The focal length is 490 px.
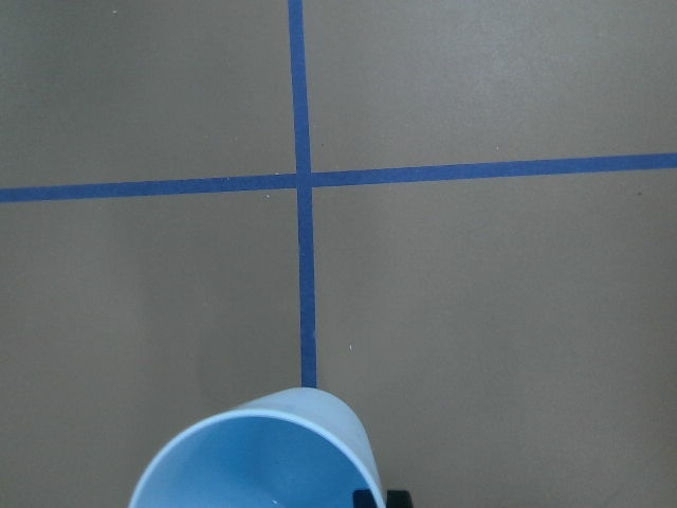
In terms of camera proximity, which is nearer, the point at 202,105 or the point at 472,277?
the point at 472,277

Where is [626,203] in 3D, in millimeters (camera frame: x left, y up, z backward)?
(-185, 31, -314)

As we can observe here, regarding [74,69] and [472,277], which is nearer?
[472,277]

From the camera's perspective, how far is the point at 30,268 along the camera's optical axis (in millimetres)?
333

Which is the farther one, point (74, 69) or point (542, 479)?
point (74, 69)

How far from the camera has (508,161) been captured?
321 mm

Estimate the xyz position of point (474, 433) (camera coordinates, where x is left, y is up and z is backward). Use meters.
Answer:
(-0.085, -0.113, -0.305)

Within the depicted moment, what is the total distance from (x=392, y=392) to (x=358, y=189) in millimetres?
133

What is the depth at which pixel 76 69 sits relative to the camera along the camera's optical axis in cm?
34.4

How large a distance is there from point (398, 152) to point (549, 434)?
0.665ft

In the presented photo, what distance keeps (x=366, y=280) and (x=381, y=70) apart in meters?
0.143

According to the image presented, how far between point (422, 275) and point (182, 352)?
165 mm

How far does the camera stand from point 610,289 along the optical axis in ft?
1.014

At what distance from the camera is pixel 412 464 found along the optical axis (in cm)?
30.6

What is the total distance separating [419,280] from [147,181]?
0.195 meters

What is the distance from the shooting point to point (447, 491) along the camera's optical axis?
303 millimetres

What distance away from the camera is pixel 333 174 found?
0.326m

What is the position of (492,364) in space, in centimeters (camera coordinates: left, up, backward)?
(-9.7, -7.1, -30.9)

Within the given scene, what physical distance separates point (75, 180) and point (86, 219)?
0.094ft

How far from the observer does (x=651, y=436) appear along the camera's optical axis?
0.981 ft

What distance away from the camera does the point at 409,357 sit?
312 millimetres
